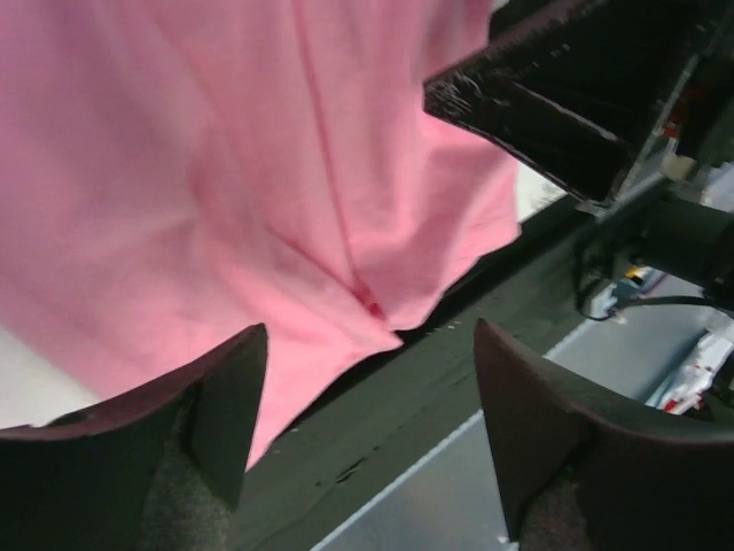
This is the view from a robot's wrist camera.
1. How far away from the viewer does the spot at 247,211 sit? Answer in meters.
About 0.180 meters
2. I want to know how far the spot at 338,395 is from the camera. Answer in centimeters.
About 26.0 centimeters
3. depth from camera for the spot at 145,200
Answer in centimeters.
About 15.5 centimeters
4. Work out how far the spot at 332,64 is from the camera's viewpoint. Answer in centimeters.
About 17.3 centimeters
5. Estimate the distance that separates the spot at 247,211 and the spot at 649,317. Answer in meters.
About 0.522 meters
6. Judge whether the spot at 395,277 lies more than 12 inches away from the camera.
No
